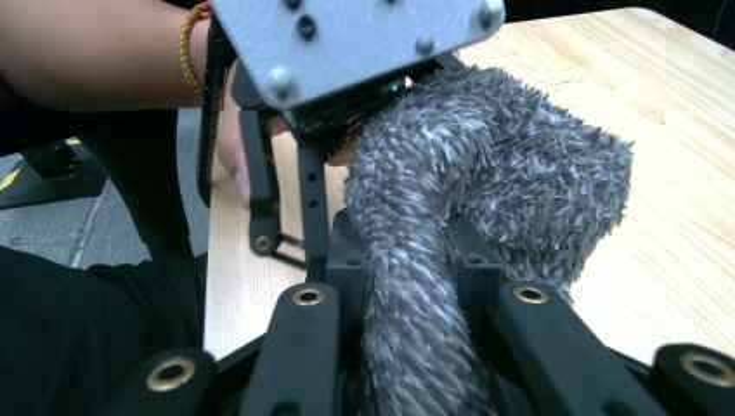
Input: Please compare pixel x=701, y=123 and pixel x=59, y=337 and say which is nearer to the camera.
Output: pixel x=59, y=337
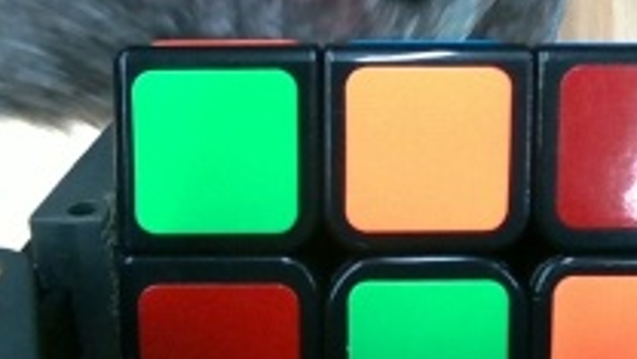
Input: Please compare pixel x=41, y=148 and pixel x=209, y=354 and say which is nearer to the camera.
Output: pixel x=209, y=354
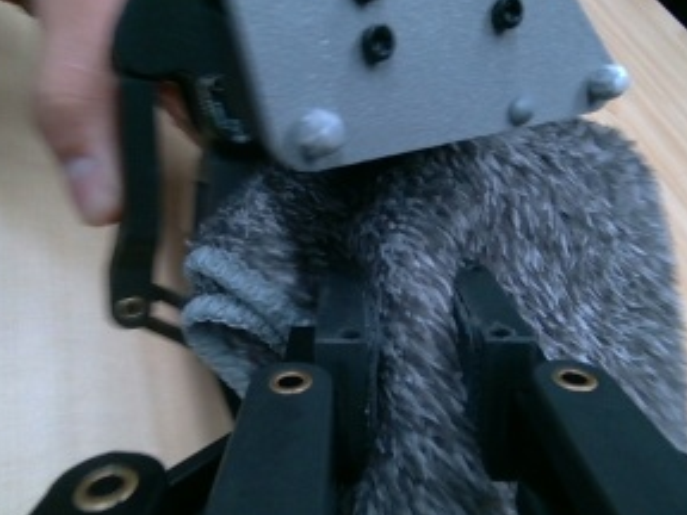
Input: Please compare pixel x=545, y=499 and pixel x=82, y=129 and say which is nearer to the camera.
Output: pixel x=545, y=499
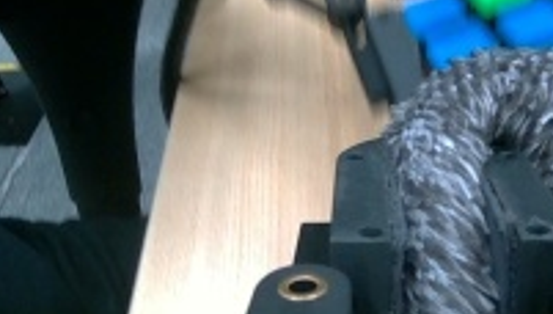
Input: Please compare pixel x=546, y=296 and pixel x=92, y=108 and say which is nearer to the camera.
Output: pixel x=546, y=296
